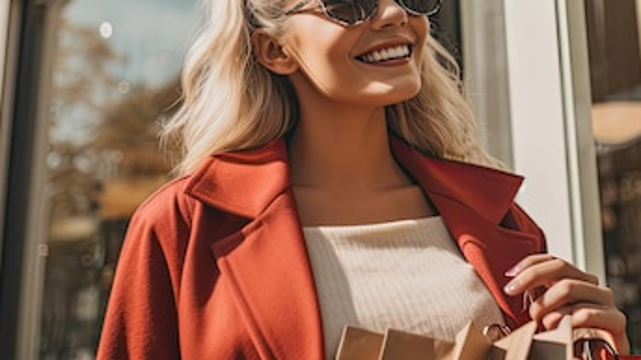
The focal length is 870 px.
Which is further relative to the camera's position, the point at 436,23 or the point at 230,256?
the point at 436,23

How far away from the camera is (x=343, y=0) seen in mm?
1441

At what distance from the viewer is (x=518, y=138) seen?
2051 millimetres

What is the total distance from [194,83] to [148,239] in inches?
19.5

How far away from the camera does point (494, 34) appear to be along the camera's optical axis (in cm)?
218

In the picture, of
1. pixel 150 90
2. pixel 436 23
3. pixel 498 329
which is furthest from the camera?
pixel 150 90

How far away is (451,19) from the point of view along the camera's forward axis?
7.48 ft

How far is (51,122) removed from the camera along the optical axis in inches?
234

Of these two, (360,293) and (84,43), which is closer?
(360,293)

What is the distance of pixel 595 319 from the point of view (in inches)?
47.1

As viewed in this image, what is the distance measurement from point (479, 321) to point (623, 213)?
1.95 feet

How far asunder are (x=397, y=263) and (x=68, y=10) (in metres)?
5.06

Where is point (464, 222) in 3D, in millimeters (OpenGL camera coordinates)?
(246, -73, -1479)

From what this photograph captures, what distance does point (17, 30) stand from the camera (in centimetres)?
617

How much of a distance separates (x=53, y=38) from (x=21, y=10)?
1.10ft

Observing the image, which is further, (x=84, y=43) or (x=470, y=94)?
(x=84, y=43)

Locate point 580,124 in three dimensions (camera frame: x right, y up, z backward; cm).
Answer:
(57, 12, -189)

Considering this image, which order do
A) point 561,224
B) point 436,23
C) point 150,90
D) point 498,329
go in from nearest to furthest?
1. point 498,329
2. point 561,224
3. point 436,23
4. point 150,90

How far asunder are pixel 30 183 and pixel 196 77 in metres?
4.62

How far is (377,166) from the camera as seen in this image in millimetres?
1567

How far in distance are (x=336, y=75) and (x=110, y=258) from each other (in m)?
3.67

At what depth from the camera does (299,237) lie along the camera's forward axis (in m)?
1.36

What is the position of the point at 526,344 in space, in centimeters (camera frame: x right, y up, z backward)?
(25, -20, -106)
